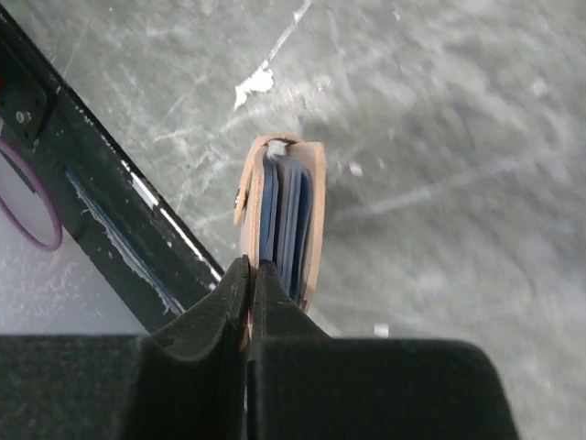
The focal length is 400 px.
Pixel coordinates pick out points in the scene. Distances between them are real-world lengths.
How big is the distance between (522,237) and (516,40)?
94 millimetres

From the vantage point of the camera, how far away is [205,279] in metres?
0.319

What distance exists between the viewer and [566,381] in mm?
220

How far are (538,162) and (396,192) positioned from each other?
69 millimetres

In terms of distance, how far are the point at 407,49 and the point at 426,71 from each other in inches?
0.56

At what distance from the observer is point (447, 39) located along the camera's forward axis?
19.5 centimetres

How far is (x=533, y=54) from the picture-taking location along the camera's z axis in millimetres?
182

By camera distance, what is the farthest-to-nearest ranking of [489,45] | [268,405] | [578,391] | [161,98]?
[161,98] → [578,391] → [489,45] → [268,405]

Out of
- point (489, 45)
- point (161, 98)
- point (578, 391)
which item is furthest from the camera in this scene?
point (161, 98)

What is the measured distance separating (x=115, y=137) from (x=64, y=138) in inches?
2.58

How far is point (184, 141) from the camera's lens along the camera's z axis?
11.26 inches

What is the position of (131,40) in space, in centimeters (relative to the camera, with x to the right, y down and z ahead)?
(-11.7, -13.0, 27.9)

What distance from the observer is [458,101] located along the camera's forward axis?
0.201 metres

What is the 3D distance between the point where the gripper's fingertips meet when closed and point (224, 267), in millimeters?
163

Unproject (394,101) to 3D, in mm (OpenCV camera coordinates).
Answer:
(53, -63, 214)

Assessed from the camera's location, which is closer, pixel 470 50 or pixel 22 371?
pixel 22 371

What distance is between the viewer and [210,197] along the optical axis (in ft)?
0.955

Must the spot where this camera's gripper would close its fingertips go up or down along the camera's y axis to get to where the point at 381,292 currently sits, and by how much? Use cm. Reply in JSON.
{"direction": "down", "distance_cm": 2.8}

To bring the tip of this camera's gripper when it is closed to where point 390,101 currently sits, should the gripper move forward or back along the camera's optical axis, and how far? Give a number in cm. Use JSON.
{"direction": "forward", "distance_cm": 6.6}

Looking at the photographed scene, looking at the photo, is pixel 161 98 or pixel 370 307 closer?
pixel 370 307

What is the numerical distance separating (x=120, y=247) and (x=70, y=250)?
8.1cm

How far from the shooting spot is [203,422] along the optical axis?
5.7 centimetres

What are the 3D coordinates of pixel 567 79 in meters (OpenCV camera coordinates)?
(0.120, -0.062, 0.180)

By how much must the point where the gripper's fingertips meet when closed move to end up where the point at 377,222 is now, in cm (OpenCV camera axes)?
(6.4, -1.7, 9.1)

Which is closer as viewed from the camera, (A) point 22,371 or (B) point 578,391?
(A) point 22,371

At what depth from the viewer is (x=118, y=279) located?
0.365 metres
